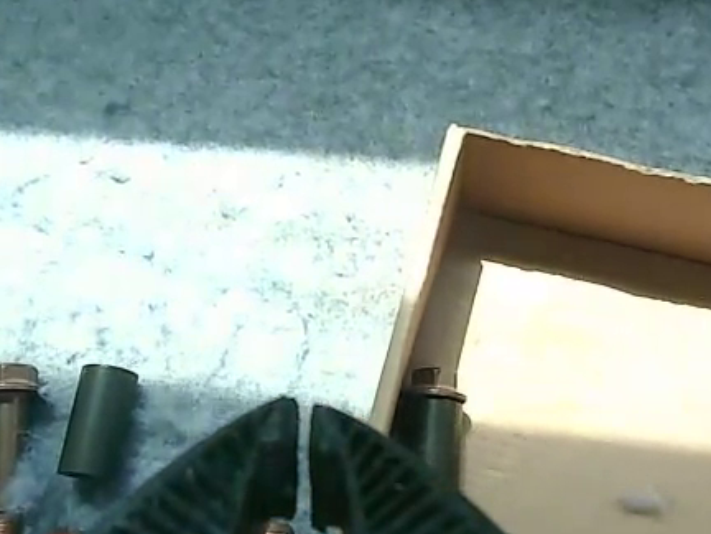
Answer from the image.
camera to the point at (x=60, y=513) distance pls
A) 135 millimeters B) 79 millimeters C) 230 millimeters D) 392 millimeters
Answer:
C) 230 millimeters
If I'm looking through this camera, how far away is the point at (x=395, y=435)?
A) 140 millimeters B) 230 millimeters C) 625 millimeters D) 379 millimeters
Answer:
B) 230 millimeters
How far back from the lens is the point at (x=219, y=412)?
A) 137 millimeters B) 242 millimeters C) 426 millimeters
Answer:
B) 242 millimeters
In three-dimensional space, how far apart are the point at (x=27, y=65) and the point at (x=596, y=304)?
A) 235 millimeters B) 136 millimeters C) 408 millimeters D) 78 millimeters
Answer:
A) 235 millimeters
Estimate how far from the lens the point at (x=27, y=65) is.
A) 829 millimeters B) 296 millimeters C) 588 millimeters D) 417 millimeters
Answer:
B) 296 millimeters
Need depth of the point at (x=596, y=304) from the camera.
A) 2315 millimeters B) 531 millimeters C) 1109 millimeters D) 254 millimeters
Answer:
D) 254 millimeters
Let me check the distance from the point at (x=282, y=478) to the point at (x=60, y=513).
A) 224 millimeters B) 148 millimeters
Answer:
B) 148 millimeters
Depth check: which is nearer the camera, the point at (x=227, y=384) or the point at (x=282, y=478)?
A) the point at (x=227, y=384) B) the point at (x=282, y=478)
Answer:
B) the point at (x=282, y=478)
